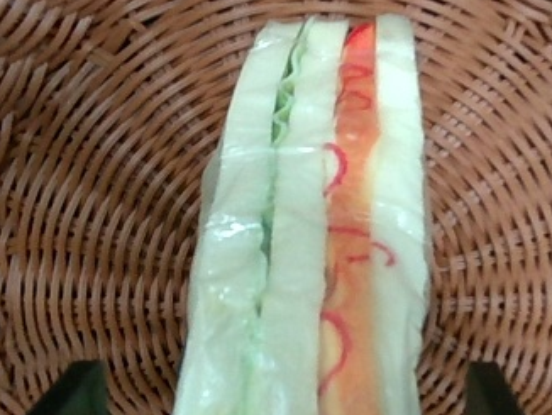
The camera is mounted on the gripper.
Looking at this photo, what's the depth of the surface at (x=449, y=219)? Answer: 8.4 inches, roughly.
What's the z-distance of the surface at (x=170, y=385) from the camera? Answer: The surface at (x=170, y=385) sits about 9.2 inches away.
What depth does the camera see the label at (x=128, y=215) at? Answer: I don't see any label in this image.
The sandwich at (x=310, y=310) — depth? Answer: It's roughly 5.2 inches from the lens.
